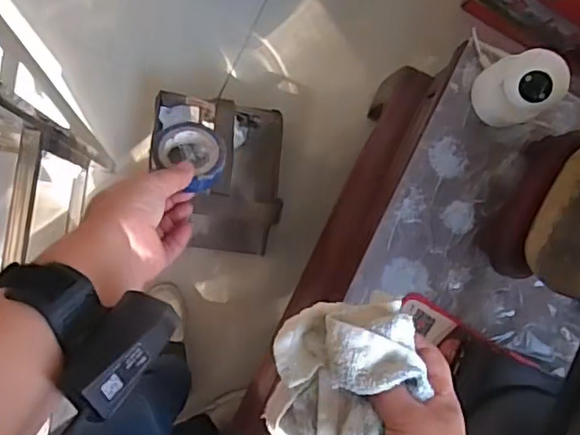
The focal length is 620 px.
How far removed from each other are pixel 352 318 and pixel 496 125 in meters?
0.495

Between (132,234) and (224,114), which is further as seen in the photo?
(224,114)

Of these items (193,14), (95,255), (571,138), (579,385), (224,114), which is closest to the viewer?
(95,255)

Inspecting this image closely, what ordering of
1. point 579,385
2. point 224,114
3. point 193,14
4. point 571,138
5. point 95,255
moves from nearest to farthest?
point 95,255, point 579,385, point 571,138, point 224,114, point 193,14

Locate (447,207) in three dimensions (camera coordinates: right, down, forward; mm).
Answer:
(209, -14, 814)

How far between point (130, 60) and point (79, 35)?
10.0cm

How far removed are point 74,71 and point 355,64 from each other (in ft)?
1.753

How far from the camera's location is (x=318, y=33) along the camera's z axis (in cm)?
121.1

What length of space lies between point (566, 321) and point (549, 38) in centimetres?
61.5

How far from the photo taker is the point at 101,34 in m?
1.177

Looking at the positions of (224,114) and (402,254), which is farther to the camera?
(224,114)

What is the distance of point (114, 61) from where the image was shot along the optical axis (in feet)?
3.888

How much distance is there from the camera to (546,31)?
1.173 meters

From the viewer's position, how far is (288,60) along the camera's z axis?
47.75 inches

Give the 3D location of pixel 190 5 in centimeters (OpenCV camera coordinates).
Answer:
(-18.9, -40.4, 119.0)

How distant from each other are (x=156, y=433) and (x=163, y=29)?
780 mm

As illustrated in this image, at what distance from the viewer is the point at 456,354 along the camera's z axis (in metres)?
0.789

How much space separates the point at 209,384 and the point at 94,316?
2.896ft

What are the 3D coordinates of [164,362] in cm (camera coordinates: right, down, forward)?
(-20.3, 23.5, 100.2)

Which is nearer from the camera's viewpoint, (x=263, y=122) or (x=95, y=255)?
(x=95, y=255)

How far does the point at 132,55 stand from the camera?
3.895 feet

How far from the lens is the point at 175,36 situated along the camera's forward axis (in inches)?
46.90

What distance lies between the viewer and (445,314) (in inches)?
32.19
